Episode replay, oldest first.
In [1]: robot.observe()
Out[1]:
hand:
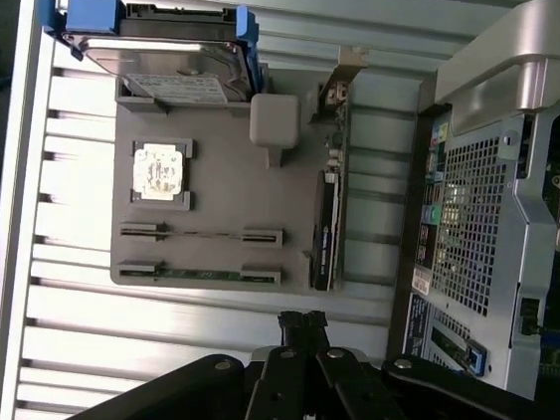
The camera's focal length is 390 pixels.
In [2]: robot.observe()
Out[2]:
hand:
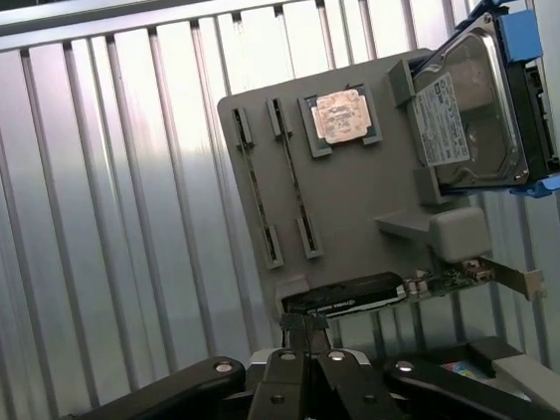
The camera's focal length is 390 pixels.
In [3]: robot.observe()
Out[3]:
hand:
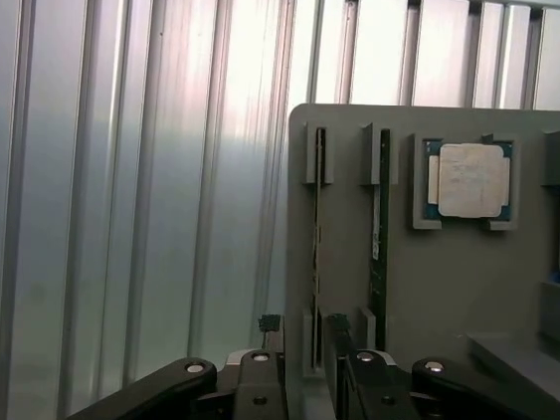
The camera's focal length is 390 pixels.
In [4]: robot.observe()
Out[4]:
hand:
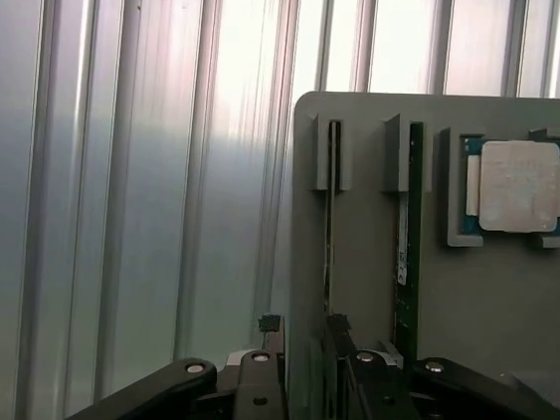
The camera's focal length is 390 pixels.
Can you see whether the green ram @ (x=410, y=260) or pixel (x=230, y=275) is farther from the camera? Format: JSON {"answer": "pixel (x=230, y=275)"}
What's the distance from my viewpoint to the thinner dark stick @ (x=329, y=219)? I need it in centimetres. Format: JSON {"answer_cm": 18.3}
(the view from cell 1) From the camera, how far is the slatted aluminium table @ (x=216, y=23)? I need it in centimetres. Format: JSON {"answer_cm": 21.4}
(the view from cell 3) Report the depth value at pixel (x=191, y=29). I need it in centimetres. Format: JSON {"answer_cm": 24.4}
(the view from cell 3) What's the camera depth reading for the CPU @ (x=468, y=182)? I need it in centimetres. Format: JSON {"answer_cm": 22.7}
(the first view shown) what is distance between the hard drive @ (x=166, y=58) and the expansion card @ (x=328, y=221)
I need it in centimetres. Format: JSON {"answer_cm": 15.5}
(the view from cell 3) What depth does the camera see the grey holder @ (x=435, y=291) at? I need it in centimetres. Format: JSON {"answer_cm": 24.2}
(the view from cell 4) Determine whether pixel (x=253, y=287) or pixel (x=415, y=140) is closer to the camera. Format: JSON {"answer": "pixel (x=415, y=140)"}
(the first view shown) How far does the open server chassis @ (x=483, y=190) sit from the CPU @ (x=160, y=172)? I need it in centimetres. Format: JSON {"answer_cm": 25.8}
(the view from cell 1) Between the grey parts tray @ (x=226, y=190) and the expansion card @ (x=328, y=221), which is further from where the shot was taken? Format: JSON {"answer": "grey parts tray"}
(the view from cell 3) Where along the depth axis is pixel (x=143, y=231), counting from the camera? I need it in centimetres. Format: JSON {"answer_cm": 24.7}
